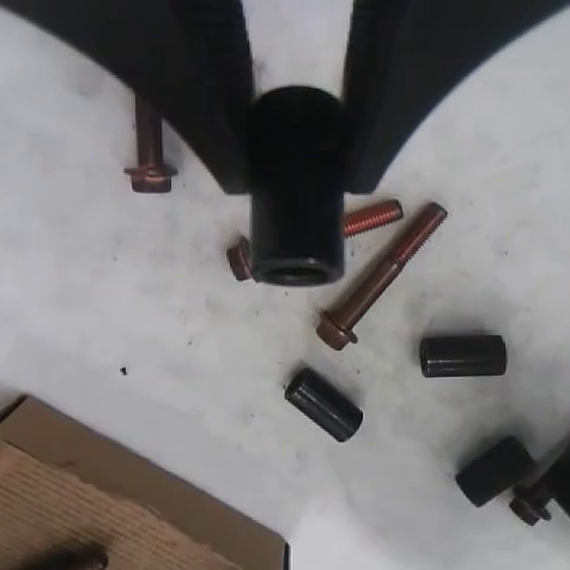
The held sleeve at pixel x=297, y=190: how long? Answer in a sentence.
I'd say 3.7 cm.
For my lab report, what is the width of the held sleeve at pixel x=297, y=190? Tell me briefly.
Just about 1.6 cm.
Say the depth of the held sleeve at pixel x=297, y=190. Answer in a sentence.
The held sleeve at pixel x=297, y=190 sits about 10.3 cm away.
